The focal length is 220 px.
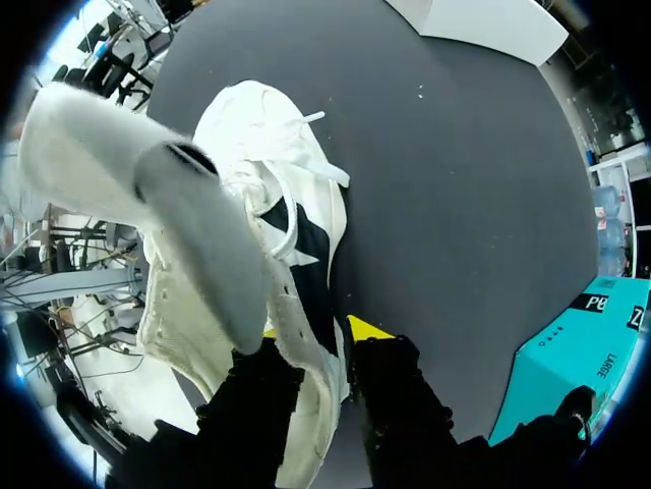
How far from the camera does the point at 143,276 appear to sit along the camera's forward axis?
185 mm

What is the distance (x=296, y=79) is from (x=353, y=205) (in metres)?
0.146

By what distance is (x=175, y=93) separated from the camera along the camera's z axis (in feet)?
0.621

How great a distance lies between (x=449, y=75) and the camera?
6.37 inches

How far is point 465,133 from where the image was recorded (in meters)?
0.161

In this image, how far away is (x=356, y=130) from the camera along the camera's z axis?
0.169 m

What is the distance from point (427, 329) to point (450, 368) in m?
0.058

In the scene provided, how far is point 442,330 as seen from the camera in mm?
160

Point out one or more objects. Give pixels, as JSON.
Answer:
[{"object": "shoe", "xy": [270, 153]}]

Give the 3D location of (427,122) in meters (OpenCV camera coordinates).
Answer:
(0.094, -0.110, 0.164)

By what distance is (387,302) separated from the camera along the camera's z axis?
16.4 cm

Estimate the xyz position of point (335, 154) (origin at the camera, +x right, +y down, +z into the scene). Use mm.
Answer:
(7, -71, 169)

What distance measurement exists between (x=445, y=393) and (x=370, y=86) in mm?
321

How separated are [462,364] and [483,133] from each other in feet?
0.770

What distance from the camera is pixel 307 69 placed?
0.571 feet
